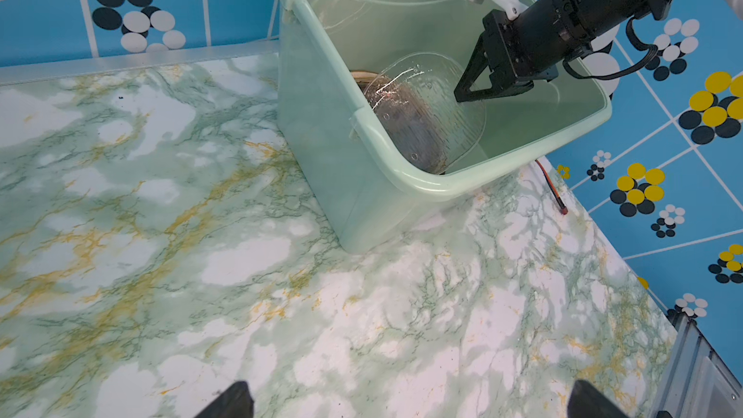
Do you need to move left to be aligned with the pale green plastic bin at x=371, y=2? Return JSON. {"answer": true}
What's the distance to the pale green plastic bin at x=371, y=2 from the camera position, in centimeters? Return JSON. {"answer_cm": 35.6}
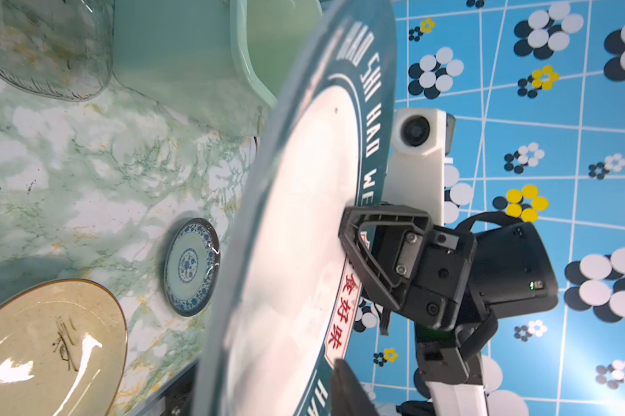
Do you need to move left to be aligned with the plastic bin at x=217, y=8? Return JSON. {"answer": true}
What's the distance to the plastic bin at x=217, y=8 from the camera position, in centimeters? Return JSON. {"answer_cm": 31.2}
